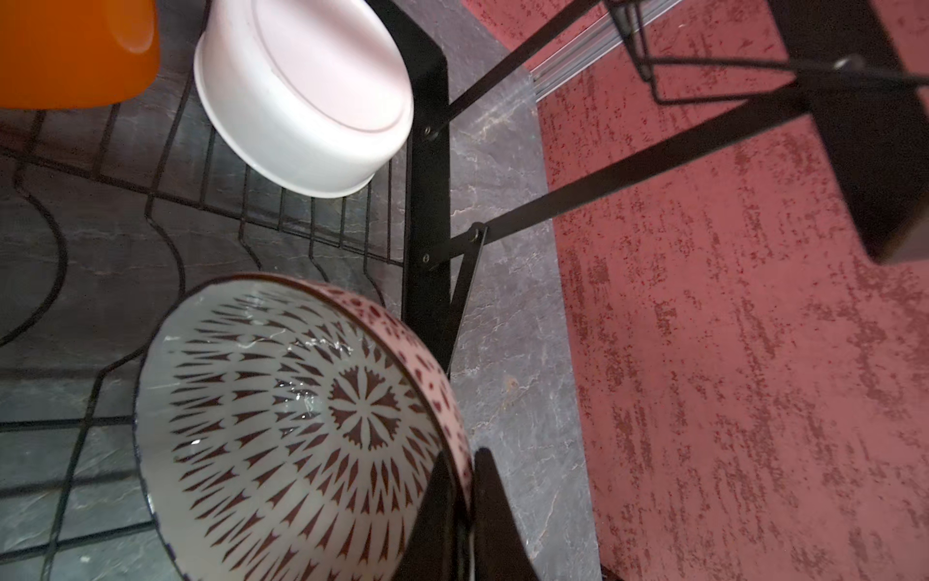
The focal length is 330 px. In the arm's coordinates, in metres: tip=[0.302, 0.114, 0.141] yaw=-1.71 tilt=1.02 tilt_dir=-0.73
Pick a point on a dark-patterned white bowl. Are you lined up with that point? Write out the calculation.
Dark-patterned white bowl: at (298, 418)
Where the gripper would land if lowered vertically: (367, 450)
Error right in the image ≈ -0.021 m
Error up in the image ≈ 0.012 m
Image right, in the arm's axes = (cos(yaw), sin(yaw)) = (cos(-1.71), sin(-1.71)) = (-0.139, -0.990)
Image up, in the arm's axes = (-sin(yaw), cos(yaw)) = (0.990, -0.139)
Move = error right * image right + error up * image up = -0.021 * (-0.139, -0.990) + 0.012 * (0.990, -0.139) = (0.015, 0.019) m
Goal = tip + move = (0.302, 0.114) + (0.015, 0.019) = (0.317, 0.133) m
Distance to move = sqrt(0.015^2 + 0.019^2) = 0.024 m
Lined up (within 0.02 m)? 0.024 >= 0.02, so no
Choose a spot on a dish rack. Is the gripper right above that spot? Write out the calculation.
Dish rack: at (843, 65)
Where the gripper would land if lowered vertically: (367, 450)
Error right in the image ≈ 0.057 m
Error up in the image ≈ 0.101 m
Image right, in the arm's axes = (cos(yaw), sin(yaw)) = (cos(-1.71), sin(-1.71)) = (-0.139, -0.990)
Image up, in the arm's axes = (-sin(yaw), cos(yaw)) = (0.990, -0.139)
Move = error right * image right + error up * image up = 0.057 * (-0.139, -0.990) + 0.101 * (0.990, -0.139) = (0.092, -0.070) m
Goal = tip + move = (0.302, 0.114) + (0.092, -0.070) = (0.394, 0.044) m
Distance to move = sqrt(0.092^2 + (-0.070)^2) = 0.116 m
Lined up (within 0.02 m)? 0.116 >= 0.02, so no
